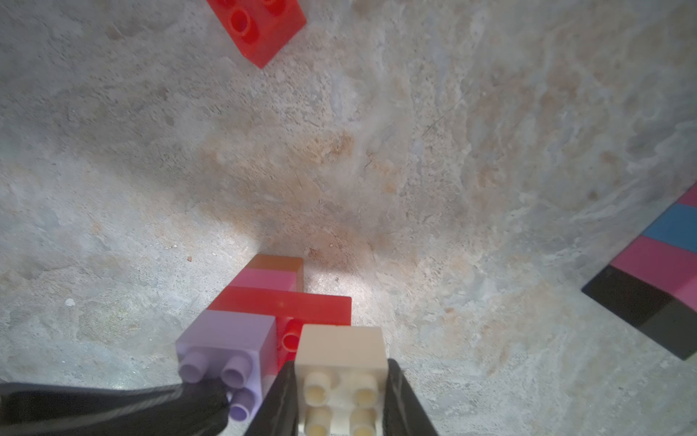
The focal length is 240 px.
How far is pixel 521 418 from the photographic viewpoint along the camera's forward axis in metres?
0.18

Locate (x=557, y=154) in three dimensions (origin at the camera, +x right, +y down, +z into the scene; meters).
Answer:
(0.112, -0.036, 0.124)

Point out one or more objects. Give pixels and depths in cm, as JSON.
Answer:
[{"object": "cream brick", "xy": [339, 348], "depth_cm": 8.4}, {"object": "loose red brick", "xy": [260, 27], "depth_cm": 10.6}]

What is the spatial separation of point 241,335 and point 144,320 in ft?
0.50

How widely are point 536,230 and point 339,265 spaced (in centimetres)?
11.3

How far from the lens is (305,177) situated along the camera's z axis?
0.467 feet

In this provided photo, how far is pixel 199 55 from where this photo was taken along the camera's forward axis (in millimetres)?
129

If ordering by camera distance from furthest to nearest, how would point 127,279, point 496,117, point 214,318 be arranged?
1. point 127,279
2. point 496,117
3. point 214,318

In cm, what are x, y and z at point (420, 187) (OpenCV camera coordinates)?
(4.6, -2.3, 13.7)

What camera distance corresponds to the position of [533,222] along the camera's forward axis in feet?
0.44

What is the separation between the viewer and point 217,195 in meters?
0.15

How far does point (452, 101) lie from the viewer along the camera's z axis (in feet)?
0.40

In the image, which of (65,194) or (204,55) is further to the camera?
(65,194)

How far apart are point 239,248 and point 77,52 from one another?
13.3 centimetres

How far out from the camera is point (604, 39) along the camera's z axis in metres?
0.11

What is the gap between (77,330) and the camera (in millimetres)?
201

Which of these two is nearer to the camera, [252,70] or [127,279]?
[252,70]

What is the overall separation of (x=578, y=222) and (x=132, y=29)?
0.26 metres
